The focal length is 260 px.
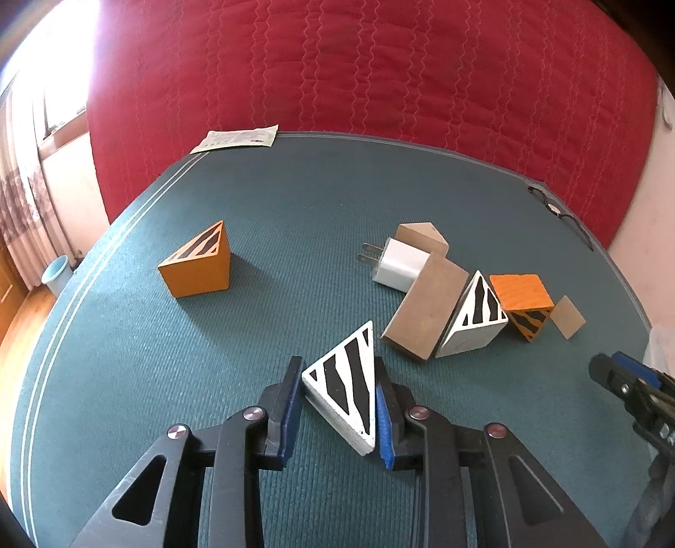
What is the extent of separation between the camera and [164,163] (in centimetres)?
45.6

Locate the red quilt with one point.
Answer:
(380, 63)

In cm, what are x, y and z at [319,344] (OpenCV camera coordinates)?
(-1.0, 2.7, 14.1)

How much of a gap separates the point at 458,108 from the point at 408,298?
1.641 ft

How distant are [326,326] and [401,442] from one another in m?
0.089

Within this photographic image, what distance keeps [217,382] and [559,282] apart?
0.317 meters

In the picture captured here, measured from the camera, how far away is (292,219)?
0.218 m

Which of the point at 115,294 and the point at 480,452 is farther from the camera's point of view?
the point at 115,294

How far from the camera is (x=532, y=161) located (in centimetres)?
42.7

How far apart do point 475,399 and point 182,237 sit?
0.250 m

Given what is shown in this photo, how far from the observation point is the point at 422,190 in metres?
0.285

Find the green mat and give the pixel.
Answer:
(253,202)

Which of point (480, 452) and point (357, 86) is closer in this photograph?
point (480, 452)

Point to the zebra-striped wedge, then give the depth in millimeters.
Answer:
(346, 388), 97 millimeters

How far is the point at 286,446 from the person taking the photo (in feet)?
0.224

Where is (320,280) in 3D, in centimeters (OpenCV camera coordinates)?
(-1.2, -1.0, 17.3)

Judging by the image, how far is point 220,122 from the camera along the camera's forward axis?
1.343ft

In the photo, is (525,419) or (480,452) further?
(525,419)

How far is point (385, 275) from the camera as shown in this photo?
163 millimetres

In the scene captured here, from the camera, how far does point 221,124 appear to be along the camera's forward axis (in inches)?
16.26
